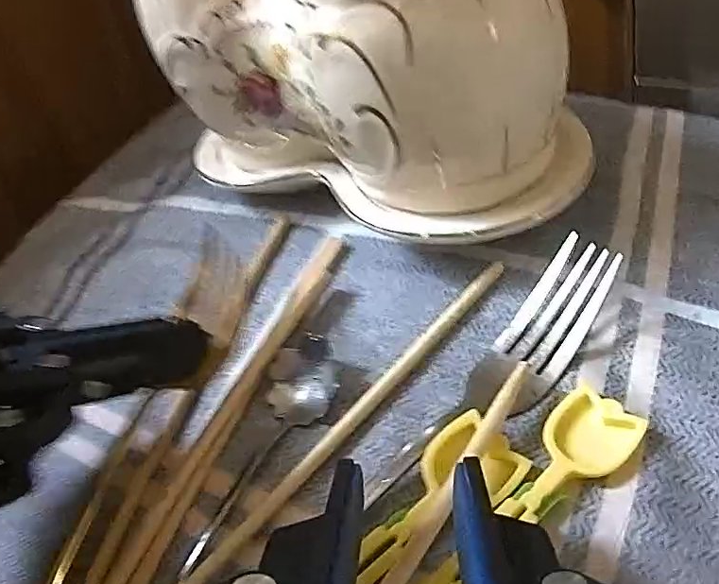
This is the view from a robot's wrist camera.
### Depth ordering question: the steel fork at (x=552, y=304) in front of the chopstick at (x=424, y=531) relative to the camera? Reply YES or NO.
NO

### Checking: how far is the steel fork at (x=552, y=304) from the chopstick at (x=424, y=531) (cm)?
8.4 cm

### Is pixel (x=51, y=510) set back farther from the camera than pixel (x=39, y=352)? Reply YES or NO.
YES

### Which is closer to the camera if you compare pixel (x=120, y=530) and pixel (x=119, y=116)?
pixel (x=120, y=530)

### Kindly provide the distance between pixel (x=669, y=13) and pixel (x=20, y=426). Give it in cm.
49.7 cm

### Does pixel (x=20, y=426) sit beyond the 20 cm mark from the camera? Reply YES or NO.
NO

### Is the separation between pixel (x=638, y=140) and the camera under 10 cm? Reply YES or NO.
NO

